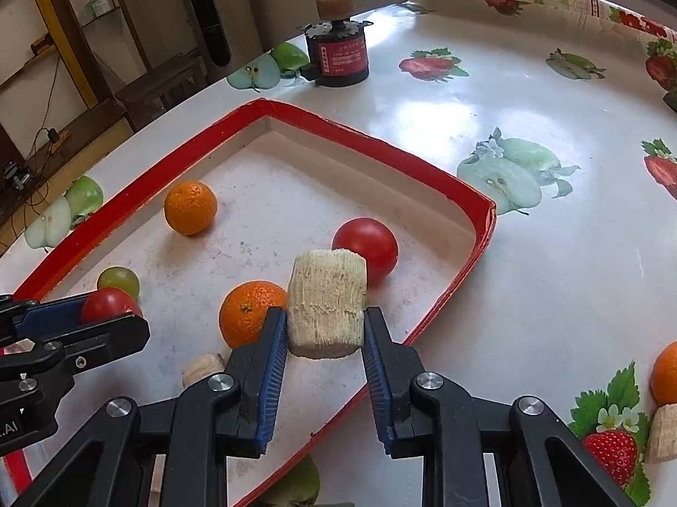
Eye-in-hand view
Prompt: If the small round orange at (190,205) were moved halfway toward the pale cylindrical crumbly block at (326,288), would it then be right of the pale cylindrical crumbly block at (326,288) in the camera's view?
Options: no | yes
Response: no

Prompt: If the small round orange at (190,205) were shoved straight away from the pale cylindrical crumbly block at (326,288), which way would it slide in the camera's view, left or right?
Options: right | left
Response: left

Prompt: Does the small round orange at (190,205) fail to be nearer the camera than the pale cylindrical crumbly block at (326,288)?
Options: no | yes
Response: yes

Prompt: Suppose both were swapped for identical balls at the same spots. Which ball would appear larger, the pale cylindrical crumbly block at (326,288) or the small round orange at (190,205)?
Options: the pale cylindrical crumbly block | the small round orange
Response: the pale cylindrical crumbly block

